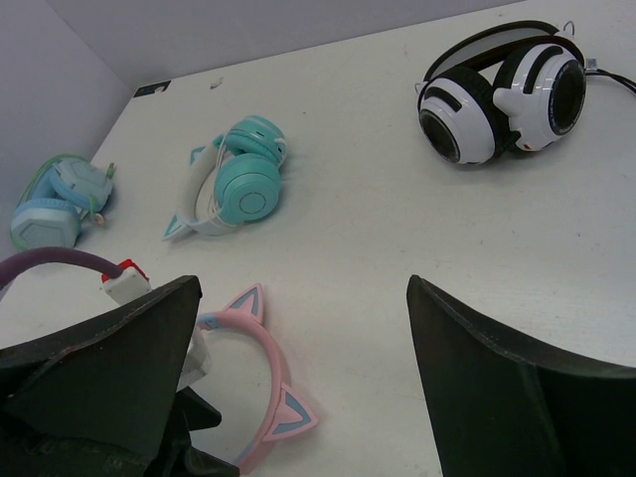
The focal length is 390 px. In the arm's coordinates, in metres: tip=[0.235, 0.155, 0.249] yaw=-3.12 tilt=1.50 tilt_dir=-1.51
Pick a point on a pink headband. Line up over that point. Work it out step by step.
Pink headband: pixel (277, 363)
Spot straight below the gripper: (425, 409)
Gap right in the picture ≈ -0.131 m
Gap up in the picture ≈ 0.048 m
Picture right, in the arm's axes = (cos(yaw), sin(yaw)) = (cos(-3.12), sin(-3.12)) = (-1.000, -0.022)
Picture up, in the arm's axes = (-sin(yaw), cos(yaw)) = (0.022, -1.000)
Move = gap right × picture right + gap up × picture up = -0.131 × (-1.000, -0.022) + 0.048 × (0.022, -1.000) = (0.132, -0.045) m
Target = tip + move = (0.235, 0.155) + (0.132, -0.045) = (0.367, 0.110) m
Length of the move = √(0.132² + (-0.045)²) = 0.139 m
Lined up to begin with (within 0.02 m)? 0.139 ≥ 0.02, so no
